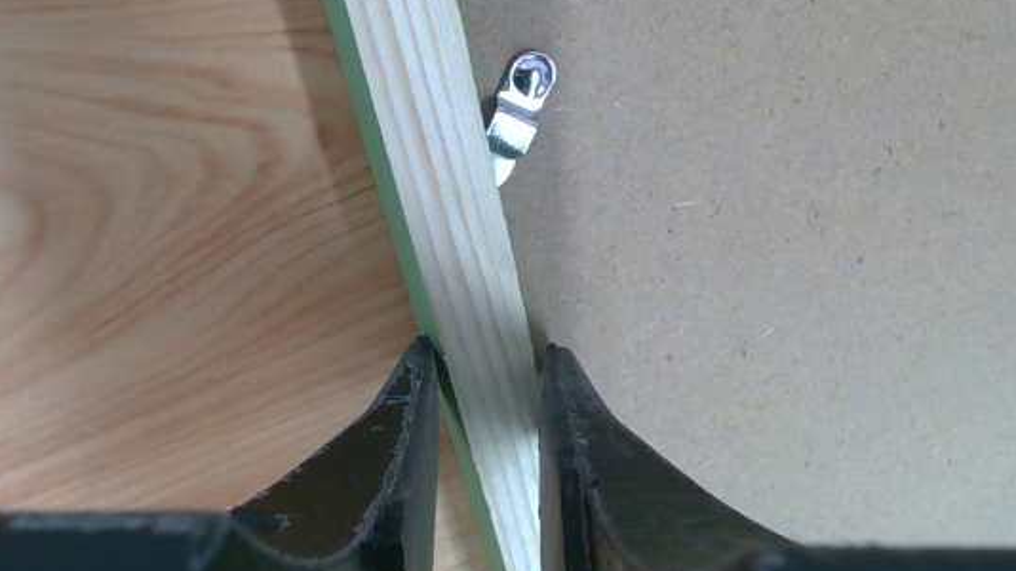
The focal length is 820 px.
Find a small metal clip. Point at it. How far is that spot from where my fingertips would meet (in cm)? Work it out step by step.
Where the fingertips would meet: pixel (492, 364), depth ≈ 14.9 cm
Small metal clip: pixel (533, 71), depth ≈ 13.3 cm
Forward = object depth - fingertip depth = 13.3 - 14.9 = -1.6 cm
Right of the fingertips ≈ 0.7 cm
Down from the fingertips ≈ -4.9 cm
Total distance = √(forward² + right² + down²) = √((-1.6)² + 0.7² + (-4.9)²) = 5.2 cm
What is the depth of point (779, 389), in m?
0.182
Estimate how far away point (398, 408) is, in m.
0.110
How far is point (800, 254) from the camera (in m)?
0.169
